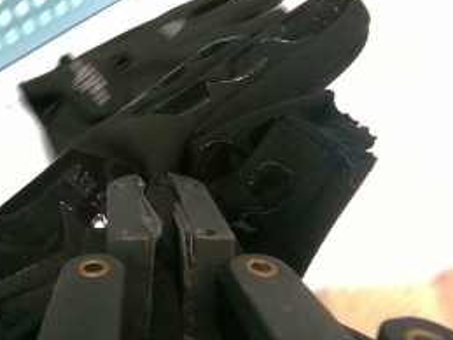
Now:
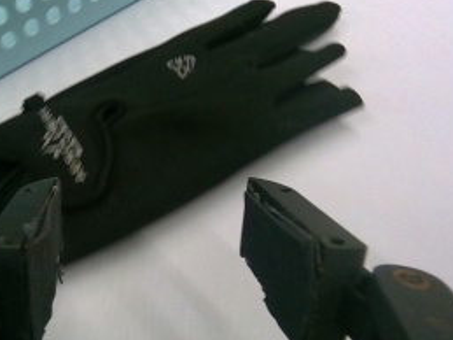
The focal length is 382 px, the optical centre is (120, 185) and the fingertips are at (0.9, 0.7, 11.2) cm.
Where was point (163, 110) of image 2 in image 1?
[160, 56]
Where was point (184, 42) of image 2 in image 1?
[178, 12]
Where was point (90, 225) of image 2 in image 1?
[110, 130]
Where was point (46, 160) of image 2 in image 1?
[76, 93]
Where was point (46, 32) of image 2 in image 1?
[69, 13]
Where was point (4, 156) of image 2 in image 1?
[48, 93]
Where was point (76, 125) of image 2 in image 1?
[99, 68]
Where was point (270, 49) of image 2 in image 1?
[237, 14]
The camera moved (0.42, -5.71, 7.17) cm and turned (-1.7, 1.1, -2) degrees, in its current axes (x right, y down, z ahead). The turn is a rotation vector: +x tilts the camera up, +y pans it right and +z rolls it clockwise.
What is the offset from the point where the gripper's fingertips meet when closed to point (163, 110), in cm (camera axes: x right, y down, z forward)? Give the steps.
Same point in image 1: (160, 56)
Lens distortion: small
With the camera's turn undone = (160, 56) rotated by (1.7, -1.1, 2) degrees = (158, 45)
Shift in y = 45 - 110 = -65 px
Pixels from centre = 45 - 185 = -140 px
Depth = (focal length * move down - pixels from centre * move ahead) / shift = (382 * (-5.71) - (-140) * 7.17) / (-65) = (-2181.22 - (-1003.8)) / (-65) = -1177.42 / (-65) = 18.1 cm
Right of the camera = (x - centre x) * depth / focal length = (163 - 120) * 18.1 / 382 = 2.0 cm
Down from the camera = (y - centre y) * depth / focal length = (110 - 185) * 18.1 / 382 = -3.6 cm
From the fingertips = (right, down, depth) - fingertips = (2.0, -3.6, 18.1) - (0.9, 0.7, 11.2) = (1.1, -4.3, 6.9) cm
If I closed now, would that point be between the fingertips? no
